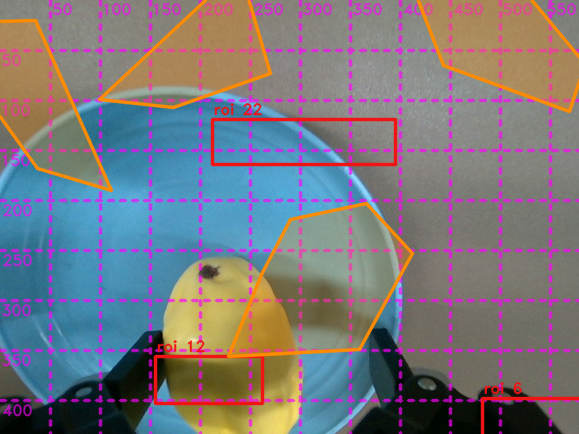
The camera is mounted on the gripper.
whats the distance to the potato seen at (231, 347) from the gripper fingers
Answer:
1.5 inches
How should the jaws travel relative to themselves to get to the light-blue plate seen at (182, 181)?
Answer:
left by 1.6 inches / up by 3.0 inches / forward by 0.5 inches
